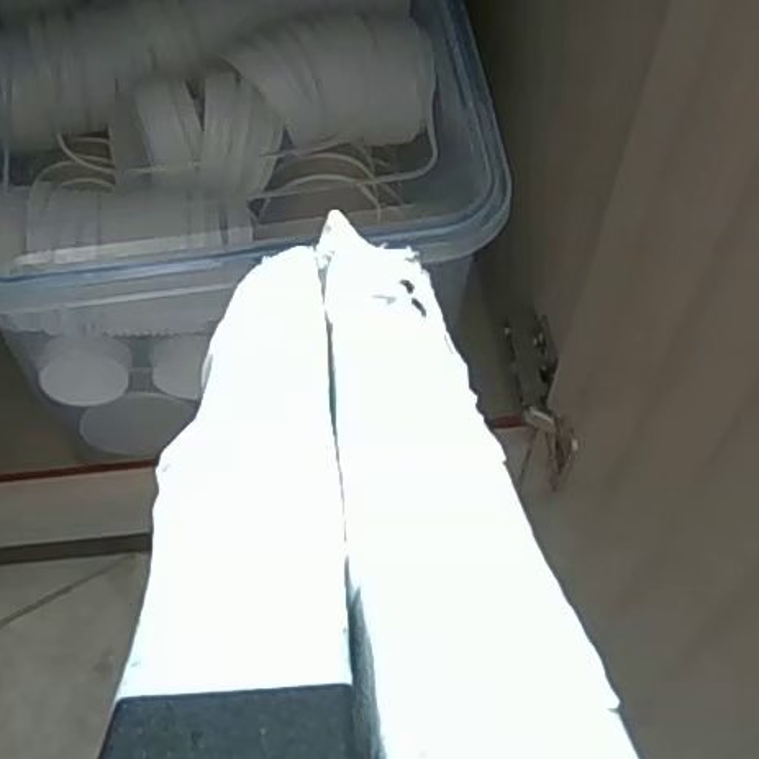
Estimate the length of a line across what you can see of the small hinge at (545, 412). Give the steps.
True size: about 10.5 cm
Edge pixels: (522, 311), (561, 481)
Size in the image = sqrt((561 - 522)^2 + (481 - 311)^2) = 174 px
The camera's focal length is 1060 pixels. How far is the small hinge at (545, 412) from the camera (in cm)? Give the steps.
Distance from the camera = focal length * true size / size in the image = 1060 * 10.5 / 174 = 64.0 cm
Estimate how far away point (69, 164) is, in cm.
65.2
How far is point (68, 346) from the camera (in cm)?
63.5
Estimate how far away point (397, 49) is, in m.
0.651
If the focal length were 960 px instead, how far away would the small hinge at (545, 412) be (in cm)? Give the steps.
Distance from the camera = focal length * true size / size in the image = 960 * 10.5 / 174 = 57.9 cm
